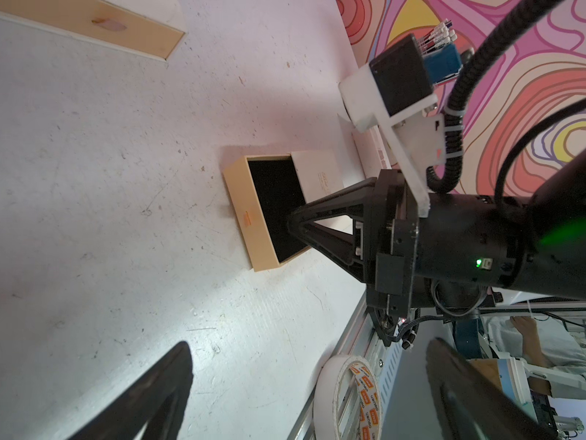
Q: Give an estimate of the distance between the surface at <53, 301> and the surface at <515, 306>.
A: 81.8 centimeters
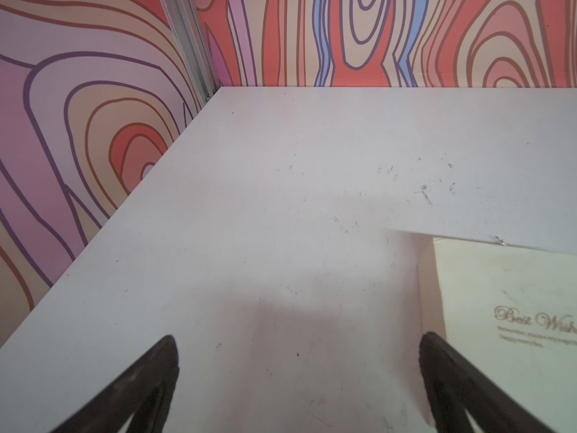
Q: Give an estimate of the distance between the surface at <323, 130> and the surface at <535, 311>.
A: 25.0 centimeters
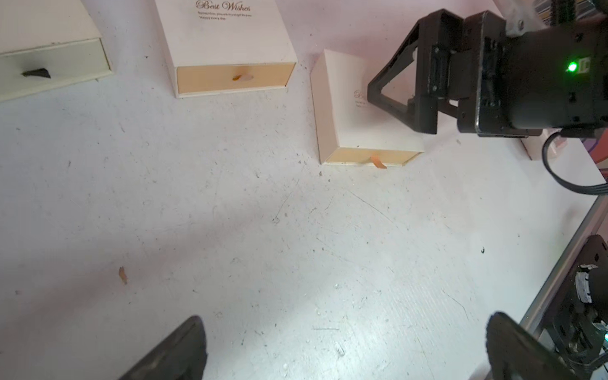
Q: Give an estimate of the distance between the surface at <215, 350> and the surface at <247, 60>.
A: 18.4 centimeters
